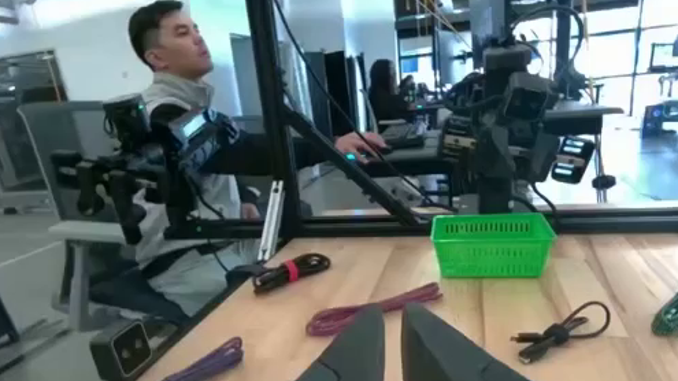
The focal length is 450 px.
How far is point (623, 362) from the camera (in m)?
0.390
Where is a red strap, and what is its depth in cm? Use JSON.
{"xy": [289, 263], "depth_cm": 63.1}
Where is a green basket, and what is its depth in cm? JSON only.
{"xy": [486, 244], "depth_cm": 55.2}
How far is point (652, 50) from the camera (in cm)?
441.0
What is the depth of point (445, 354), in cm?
7.8
